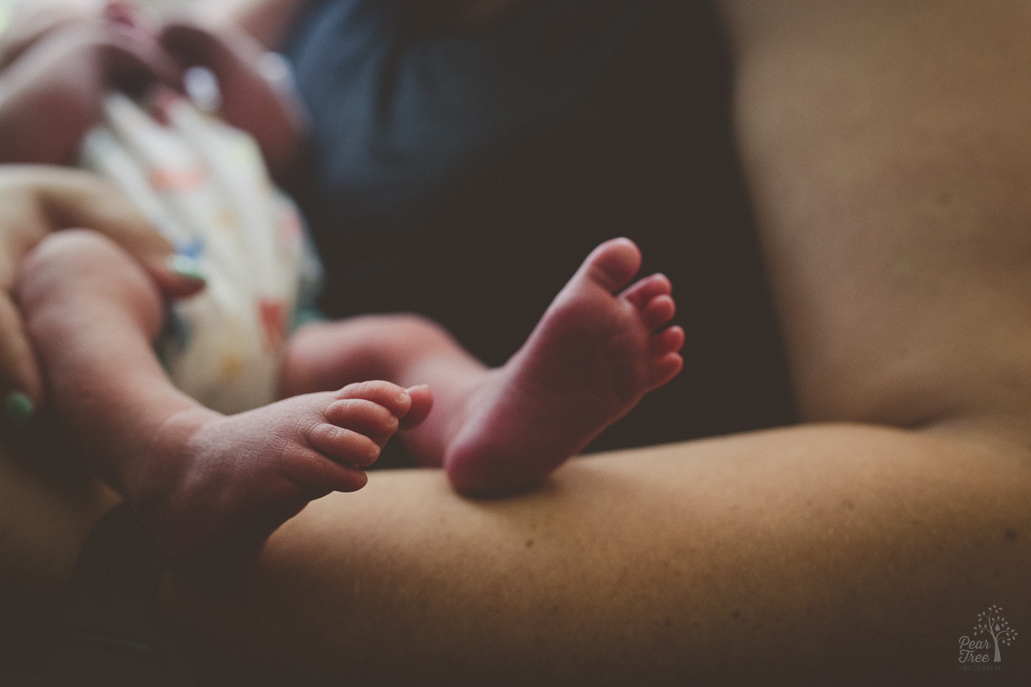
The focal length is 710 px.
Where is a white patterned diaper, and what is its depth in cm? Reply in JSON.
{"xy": [216, 236], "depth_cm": 23.6}
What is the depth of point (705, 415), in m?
0.209
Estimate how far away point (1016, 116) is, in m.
0.168
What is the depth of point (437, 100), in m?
0.246
